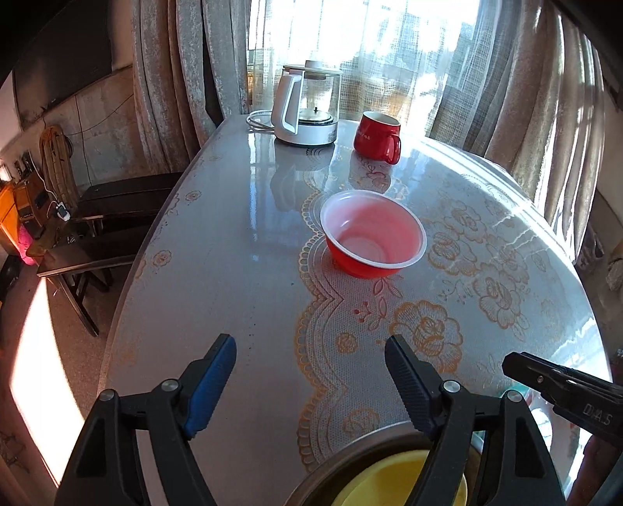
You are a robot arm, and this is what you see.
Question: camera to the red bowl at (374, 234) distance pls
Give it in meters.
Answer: 0.286 m from the camera.

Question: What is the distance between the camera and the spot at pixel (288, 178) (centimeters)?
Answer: It's about 35.4 cm away.

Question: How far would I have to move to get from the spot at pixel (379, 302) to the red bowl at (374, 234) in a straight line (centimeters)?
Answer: 9.0 cm or so.

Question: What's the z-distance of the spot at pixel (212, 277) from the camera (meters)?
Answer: Around 0.239 m.

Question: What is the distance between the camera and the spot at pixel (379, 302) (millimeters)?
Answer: Looks like 241 mm.

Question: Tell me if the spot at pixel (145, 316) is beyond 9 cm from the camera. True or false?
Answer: true

